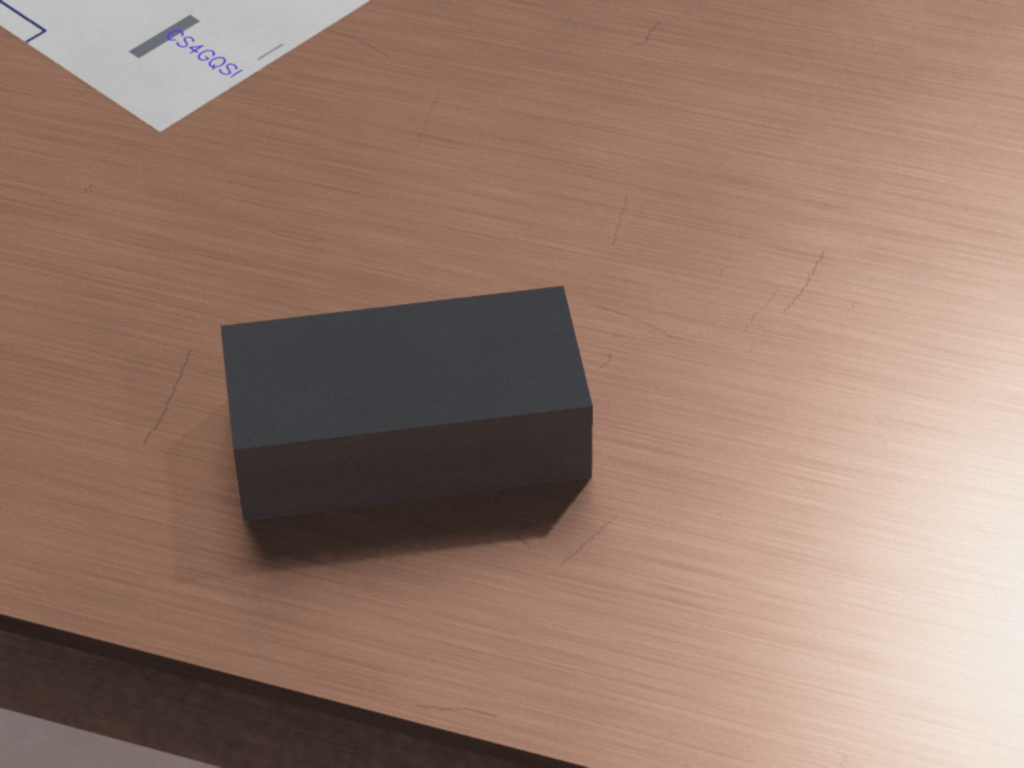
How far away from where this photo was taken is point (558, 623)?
46.3 cm

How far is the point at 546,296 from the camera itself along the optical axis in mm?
494

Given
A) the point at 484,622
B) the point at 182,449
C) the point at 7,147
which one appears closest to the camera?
the point at 484,622

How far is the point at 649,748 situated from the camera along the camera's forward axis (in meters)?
0.443

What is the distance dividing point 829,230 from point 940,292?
0.029 metres

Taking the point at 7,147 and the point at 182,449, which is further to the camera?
the point at 7,147

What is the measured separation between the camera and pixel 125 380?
0.508 m

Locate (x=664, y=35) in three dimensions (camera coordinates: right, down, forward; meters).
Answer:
(0.035, -0.081, 0.584)

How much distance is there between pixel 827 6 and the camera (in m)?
0.591

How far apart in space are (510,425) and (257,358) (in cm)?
5.1

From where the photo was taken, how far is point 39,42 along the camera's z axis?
0.585 metres

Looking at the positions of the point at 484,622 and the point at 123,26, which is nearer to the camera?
the point at 484,622

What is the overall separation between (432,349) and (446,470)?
2.4 cm

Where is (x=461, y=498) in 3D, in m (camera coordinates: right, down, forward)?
(-0.010, 0.022, 0.485)

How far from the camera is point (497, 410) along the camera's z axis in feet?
1.551

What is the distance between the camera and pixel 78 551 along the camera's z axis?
47.7cm

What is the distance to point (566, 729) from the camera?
0.446 m

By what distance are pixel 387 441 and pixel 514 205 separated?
3.56 inches

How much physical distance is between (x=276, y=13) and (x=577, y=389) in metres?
0.160

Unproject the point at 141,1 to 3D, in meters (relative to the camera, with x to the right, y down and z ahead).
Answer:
(-0.088, -0.091, 0.596)

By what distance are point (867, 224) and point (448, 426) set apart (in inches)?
4.64

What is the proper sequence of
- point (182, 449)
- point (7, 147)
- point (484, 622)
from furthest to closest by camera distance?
point (7, 147) → point (182, 449) → point (484, 622)
